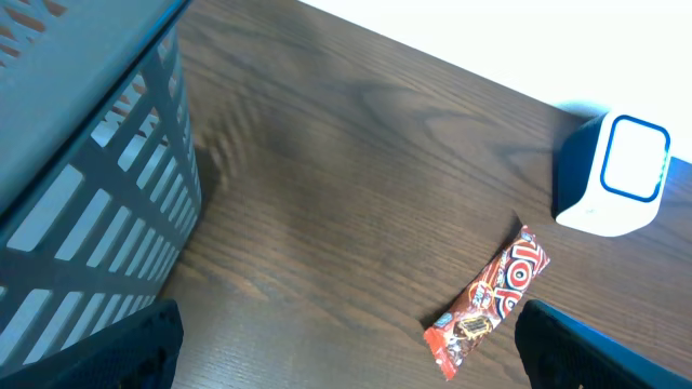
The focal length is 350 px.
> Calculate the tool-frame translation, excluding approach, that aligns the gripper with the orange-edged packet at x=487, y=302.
13.8 centimetres right; 17.5 centimetres down
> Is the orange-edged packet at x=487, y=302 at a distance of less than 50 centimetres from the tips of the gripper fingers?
yes
